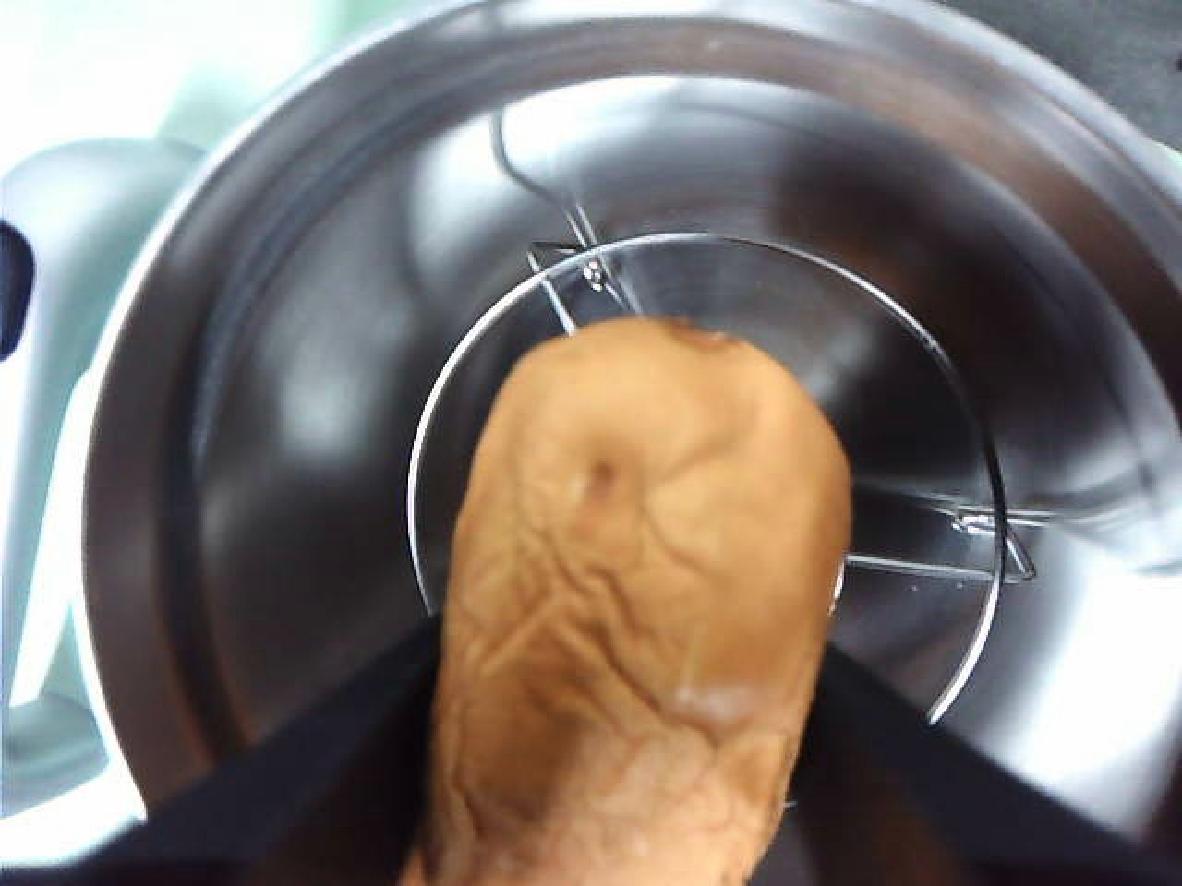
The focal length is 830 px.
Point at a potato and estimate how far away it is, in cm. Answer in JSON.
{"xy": [638, 608], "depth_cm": 8.0}
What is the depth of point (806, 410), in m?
0.088
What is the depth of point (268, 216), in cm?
12.5
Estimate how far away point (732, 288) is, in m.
0.193
